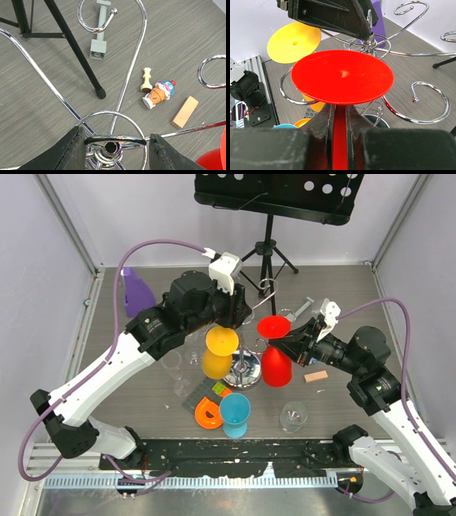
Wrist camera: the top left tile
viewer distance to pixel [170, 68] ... 58 cm.
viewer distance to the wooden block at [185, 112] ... 53 cm.
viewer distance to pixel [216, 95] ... 57 cm.
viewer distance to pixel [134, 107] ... 53 cm.
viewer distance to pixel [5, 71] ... 52 cm.
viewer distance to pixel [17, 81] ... 51 cm.
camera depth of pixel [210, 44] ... 63 cm.
